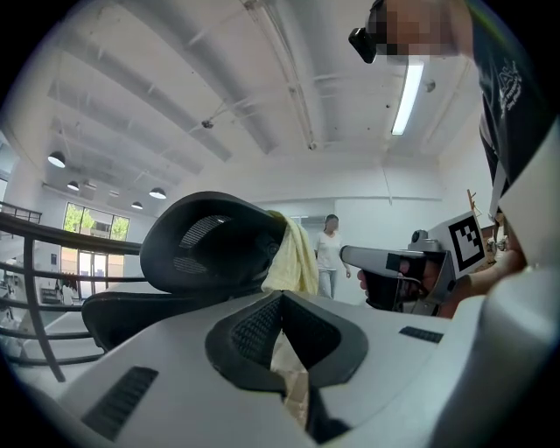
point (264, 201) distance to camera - 3036 millimeters
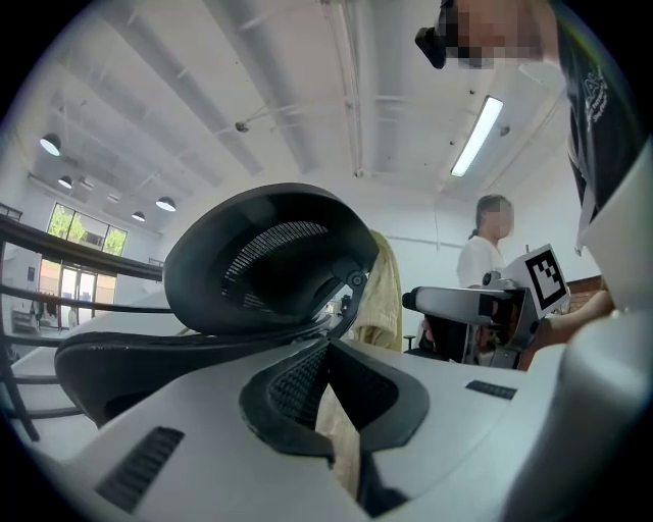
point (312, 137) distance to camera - 2259 millimeters
